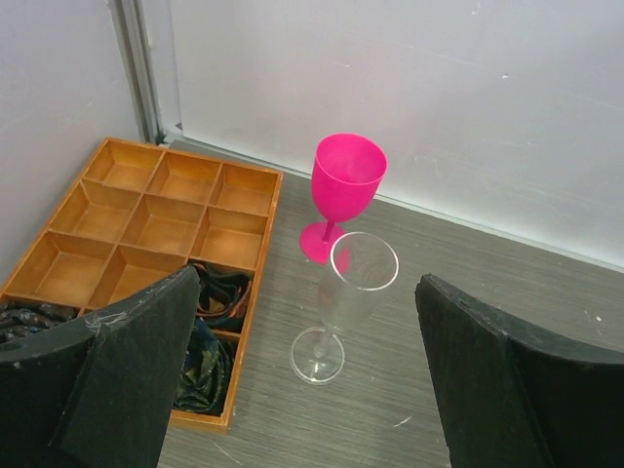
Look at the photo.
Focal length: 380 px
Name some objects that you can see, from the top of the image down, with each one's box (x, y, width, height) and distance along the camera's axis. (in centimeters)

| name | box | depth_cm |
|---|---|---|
| pink goblet | [299, 134, 88, 130] | 48.9 |
| wooden compartment tray | [1, 138, 281, 295] | 48.4 |
| clear champagne flute | [290, 232, 109, 152] | 32.9 |
| dark folded cloth | [191, 261, 61, 71] | 43.5 |
| dark folded cloth | [0, 300, 78, 43] | 36.4 |
| dark folded cloth | [174, 318, 62, 97] | 35.6 |

